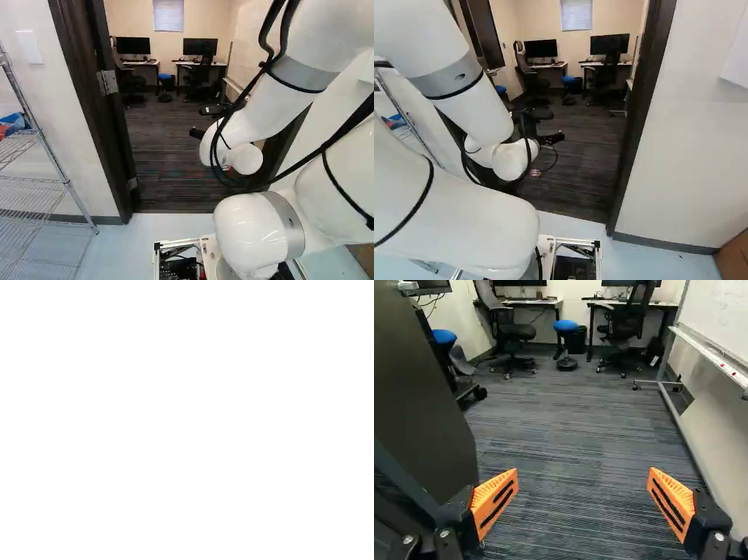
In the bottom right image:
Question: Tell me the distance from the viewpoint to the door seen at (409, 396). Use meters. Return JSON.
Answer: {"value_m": 0.656}

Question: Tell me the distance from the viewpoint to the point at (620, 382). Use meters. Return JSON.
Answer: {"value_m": 2.234}

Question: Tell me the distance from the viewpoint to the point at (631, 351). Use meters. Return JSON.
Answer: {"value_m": 3.062}

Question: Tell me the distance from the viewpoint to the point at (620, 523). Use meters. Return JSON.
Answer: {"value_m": 0.883}

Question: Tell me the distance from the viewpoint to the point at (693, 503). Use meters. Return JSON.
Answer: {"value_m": 0.112}

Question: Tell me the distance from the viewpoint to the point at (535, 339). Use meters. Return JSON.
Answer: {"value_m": 3.465}

